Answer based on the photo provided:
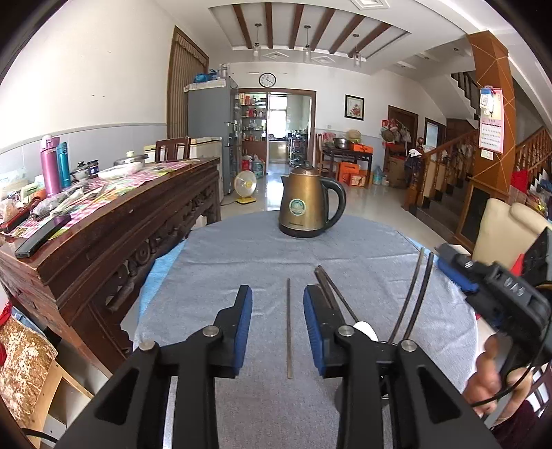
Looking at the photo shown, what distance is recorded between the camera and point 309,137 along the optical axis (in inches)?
170.65

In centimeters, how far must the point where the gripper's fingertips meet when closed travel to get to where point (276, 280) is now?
35.0

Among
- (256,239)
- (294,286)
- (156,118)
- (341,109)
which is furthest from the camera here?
(341,109)

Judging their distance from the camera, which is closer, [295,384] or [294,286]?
[295,384]

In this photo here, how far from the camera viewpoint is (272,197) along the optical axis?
122.10 inches

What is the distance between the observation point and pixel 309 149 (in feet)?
14.650

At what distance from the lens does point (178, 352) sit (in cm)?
6.7

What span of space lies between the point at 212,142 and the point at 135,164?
1.617 m

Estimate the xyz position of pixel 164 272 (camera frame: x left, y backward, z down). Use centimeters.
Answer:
(27.3, -46.5, 8.6)

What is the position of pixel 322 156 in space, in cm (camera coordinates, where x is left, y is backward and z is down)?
(-103.1, -429.4, -175.1)

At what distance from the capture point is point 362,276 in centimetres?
49.2

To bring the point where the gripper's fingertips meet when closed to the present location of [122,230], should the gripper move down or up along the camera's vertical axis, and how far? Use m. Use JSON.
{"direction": "up", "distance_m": 0.049}

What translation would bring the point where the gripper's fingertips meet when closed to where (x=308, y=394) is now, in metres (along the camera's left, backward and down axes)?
(-0.047, -0.107, 0.188)

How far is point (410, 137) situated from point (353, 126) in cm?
165.7

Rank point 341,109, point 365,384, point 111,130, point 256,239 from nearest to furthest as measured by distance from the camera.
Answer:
point 365,384 → point 256,239 → point 111,130 → point 341,109

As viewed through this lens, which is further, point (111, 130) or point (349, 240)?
point (111, 130)

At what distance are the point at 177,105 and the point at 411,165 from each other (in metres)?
3.479

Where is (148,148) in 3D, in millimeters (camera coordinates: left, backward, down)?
(1119, -1508, -785)

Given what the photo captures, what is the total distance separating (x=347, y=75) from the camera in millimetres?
3522

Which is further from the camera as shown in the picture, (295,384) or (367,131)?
(367,131)

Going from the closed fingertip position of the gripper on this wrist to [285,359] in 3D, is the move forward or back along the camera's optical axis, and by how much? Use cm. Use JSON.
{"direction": "forward", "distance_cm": 16.4}

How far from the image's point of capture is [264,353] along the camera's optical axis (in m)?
0.304

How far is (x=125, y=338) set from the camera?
1.083 ft

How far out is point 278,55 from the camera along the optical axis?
10.122 ft

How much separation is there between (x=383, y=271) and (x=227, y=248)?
1.432 ft

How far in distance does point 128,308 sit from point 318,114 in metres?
4.835

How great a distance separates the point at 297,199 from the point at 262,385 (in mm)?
507
